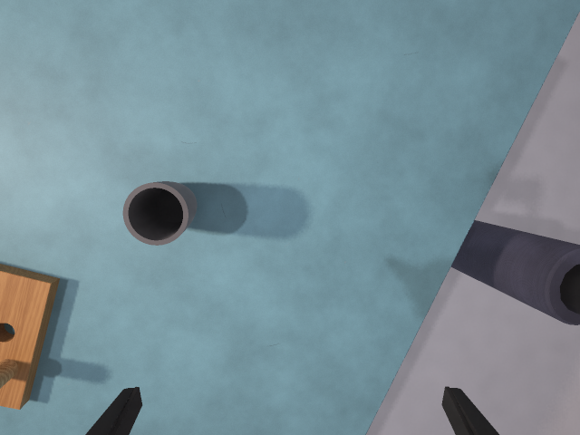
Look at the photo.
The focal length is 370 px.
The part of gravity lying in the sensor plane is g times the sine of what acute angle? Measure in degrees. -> 10
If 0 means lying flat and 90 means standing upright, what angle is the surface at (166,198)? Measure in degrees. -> 0
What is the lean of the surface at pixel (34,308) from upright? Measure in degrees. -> 90
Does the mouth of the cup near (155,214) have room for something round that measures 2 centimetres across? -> yep
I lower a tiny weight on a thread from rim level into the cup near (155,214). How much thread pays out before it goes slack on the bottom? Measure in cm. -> 7
